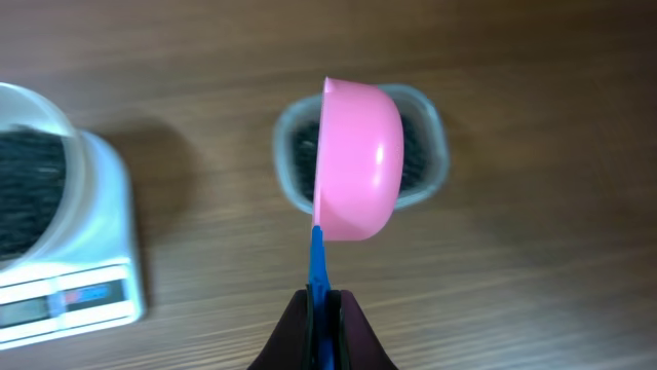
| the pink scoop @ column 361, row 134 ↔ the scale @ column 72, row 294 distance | 36.4 centimetres |
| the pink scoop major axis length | 6.5 centimetres |
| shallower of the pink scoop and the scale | the pink scoop |
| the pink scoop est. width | 3.4 centimetres |
